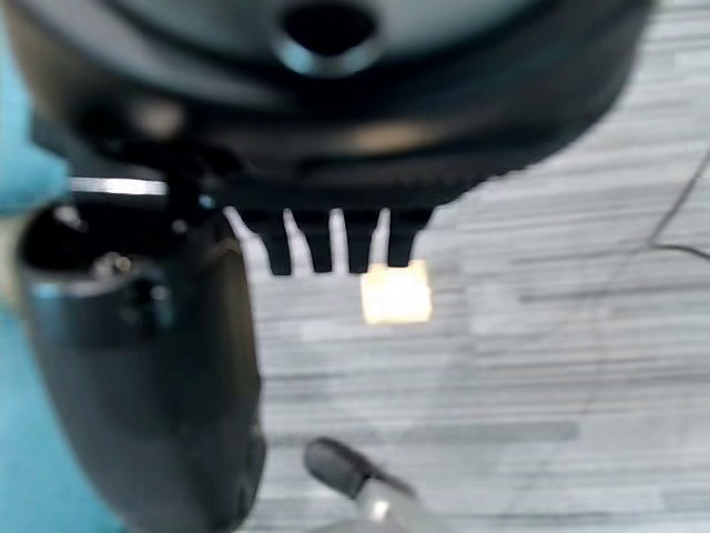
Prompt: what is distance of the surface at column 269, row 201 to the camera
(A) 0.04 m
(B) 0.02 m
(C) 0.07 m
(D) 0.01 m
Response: (C)

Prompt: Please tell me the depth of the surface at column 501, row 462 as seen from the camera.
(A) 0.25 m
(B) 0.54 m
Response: (B)

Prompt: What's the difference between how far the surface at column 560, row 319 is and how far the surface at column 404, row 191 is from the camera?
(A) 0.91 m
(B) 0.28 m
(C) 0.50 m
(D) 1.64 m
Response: (C)

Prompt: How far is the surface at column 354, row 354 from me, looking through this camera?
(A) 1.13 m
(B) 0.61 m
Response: (B)

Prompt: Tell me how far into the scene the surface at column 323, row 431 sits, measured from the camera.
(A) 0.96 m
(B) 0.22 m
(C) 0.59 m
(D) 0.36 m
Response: (C)

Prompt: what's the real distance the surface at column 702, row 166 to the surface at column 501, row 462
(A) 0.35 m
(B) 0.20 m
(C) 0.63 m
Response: (C)

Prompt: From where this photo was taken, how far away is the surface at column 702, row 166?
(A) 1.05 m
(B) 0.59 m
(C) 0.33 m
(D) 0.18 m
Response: (B)

